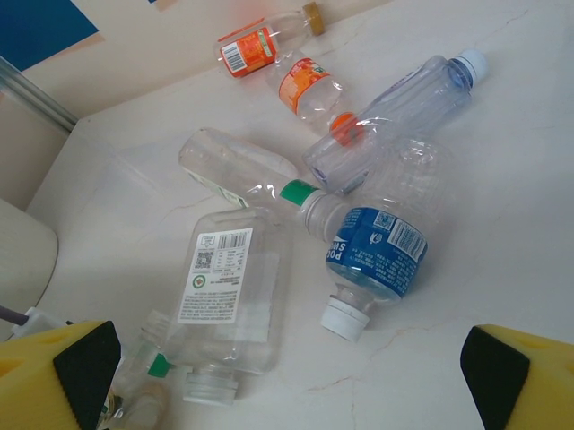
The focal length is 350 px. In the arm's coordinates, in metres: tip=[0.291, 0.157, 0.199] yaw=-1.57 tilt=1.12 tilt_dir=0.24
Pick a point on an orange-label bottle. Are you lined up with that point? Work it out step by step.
Orange-label bottle: at (306, 72)
Spot straight below the gripper: (412, 408)
Error right in the picture: about -0.045 m
Error up in the picture: about 0.323 m
Picture right, in the arm's axes = (cos(yaw), sin(yaw)) = (cos(-1.57), sin(-1.57)) = (0.001, -1.000)
Picture up, in the arm's axes = (-sin(yaw), cos(yaw)) = (1.000, 0.001)
Move = error right * picture right + error up * picture up = -0.045 * (0.001, -1.000) + 0.323 * (1.000, 0.001) = (0.323, 0.045) m
Target = tip + move = (0.291, 0.157) + (0.323, 0.045) = (0.614, 0.202) m
Length of the move = sqrt(0.323^2 + 0.045^2) = 0.326 m
Lined up (within 0.02 m)? 0.326 >= 0.02, so no
